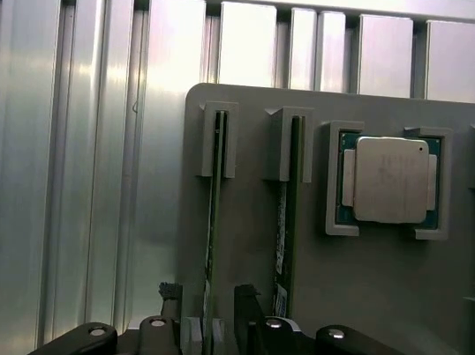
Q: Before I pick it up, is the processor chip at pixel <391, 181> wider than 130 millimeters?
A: no
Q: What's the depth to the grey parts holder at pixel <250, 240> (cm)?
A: approximately 18.2 centimeters
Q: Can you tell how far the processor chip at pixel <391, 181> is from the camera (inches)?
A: approximately 6.8 inches
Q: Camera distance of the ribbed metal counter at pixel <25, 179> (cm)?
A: approximately 18.5 centimeters
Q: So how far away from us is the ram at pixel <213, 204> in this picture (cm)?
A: approximately 16.8 centimeters
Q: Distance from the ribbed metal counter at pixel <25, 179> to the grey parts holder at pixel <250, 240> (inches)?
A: approximately 4.9 inches
